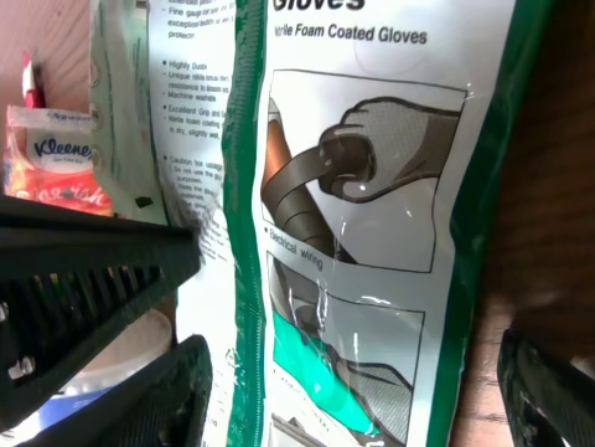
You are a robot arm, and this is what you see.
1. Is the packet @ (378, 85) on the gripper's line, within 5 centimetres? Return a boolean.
False
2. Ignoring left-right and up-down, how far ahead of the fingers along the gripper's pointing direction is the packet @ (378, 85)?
1.6 centimetres
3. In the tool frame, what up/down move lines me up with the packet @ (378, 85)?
Up 6.2 centimetres
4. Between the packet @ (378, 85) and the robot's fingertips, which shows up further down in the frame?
The robot's fingertips
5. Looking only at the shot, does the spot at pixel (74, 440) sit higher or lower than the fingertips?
Lower
